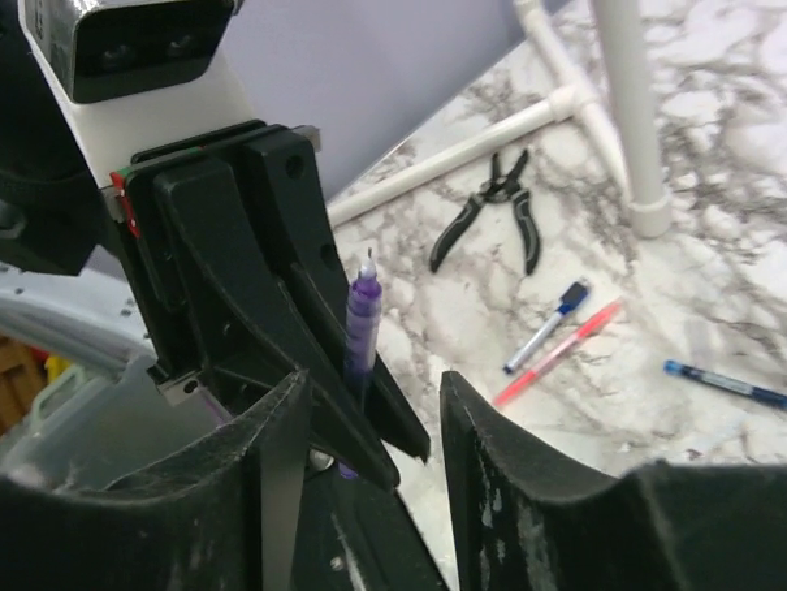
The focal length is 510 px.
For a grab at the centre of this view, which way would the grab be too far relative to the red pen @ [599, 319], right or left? left
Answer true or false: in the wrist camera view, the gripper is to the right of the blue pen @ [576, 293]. false
